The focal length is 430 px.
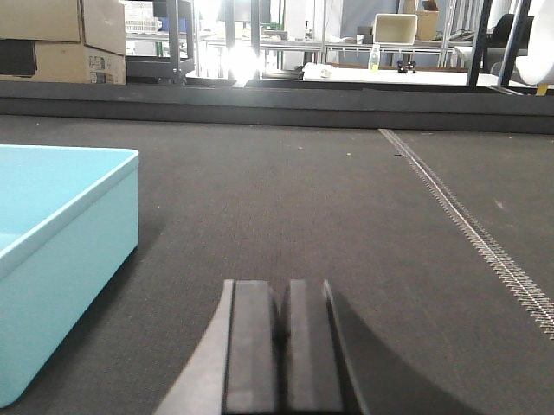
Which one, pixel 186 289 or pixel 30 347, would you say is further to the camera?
pixel 186 289

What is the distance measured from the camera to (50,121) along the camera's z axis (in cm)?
92.2

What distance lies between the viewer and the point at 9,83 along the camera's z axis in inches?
36.78

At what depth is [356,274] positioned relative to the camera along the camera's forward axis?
1.339ft

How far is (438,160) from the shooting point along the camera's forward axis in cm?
74.2

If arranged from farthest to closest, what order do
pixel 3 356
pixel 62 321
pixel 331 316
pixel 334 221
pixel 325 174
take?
pixel 325 174, pixel 334 221, pixel 62 321, pixel 3 356, pixel 331 316

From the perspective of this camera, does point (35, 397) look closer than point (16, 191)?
Yes

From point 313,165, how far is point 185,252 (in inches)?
12.86

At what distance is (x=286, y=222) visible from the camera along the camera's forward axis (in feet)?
1.66

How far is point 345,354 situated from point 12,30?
1.08 m

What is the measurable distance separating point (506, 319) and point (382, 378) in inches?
13.14

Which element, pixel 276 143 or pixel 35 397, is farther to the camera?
pixel 276 143

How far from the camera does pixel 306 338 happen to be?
8.7 centimetres

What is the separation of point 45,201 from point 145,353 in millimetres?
226

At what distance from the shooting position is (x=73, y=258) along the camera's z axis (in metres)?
0.32

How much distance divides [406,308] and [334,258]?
0.303ft

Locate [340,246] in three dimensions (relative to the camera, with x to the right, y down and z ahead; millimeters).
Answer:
(68, 57, 457)

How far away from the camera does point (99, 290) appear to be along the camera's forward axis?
1.198 feet

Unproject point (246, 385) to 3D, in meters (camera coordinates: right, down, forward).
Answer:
(-0.005, 0.033, 0.075)

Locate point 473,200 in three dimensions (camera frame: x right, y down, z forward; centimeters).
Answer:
(26.5, 0.9, 58.4)

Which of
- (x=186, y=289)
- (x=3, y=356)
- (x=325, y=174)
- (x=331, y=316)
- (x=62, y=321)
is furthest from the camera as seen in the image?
(x=325, y=174)

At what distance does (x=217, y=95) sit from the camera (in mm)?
937

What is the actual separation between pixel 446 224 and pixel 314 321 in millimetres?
463
